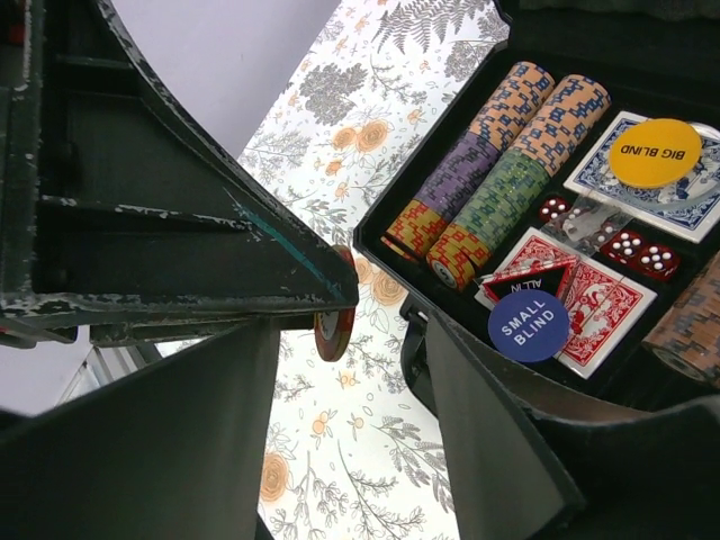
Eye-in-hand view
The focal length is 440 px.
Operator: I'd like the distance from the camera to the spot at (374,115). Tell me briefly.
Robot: It's roughly 0.492 metres from the lens.
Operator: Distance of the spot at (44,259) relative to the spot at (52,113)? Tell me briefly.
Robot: I'd say 0.035 metres.
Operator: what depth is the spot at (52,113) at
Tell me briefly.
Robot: It's 0.099 metres away.
